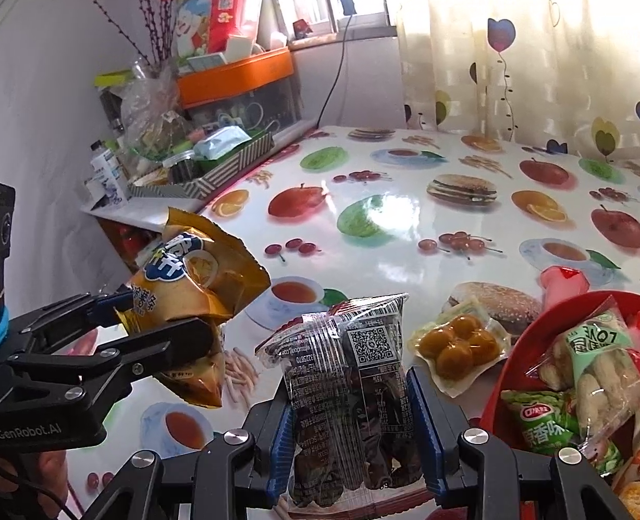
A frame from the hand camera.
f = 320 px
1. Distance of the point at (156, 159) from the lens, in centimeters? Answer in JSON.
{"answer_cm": 72.8}
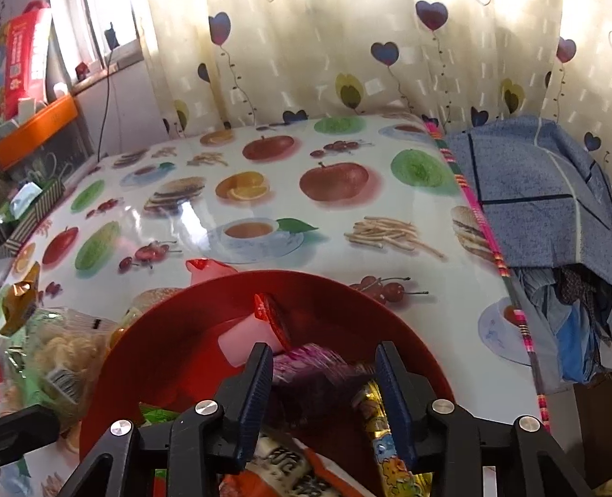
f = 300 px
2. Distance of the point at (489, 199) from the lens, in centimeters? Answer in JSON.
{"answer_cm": 41.0}
